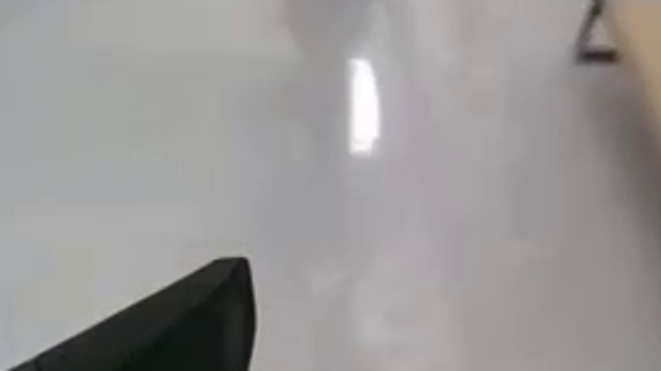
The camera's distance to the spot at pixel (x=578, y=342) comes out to 14.0 inches.
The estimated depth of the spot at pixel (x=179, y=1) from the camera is 20.5 inches.
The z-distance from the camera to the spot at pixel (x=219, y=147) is 16.9 inches.
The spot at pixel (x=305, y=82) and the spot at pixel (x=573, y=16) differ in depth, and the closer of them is the spot at pixel (x=305, y=82).
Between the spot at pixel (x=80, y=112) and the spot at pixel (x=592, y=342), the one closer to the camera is the spot at pixel (x=592, y=342).
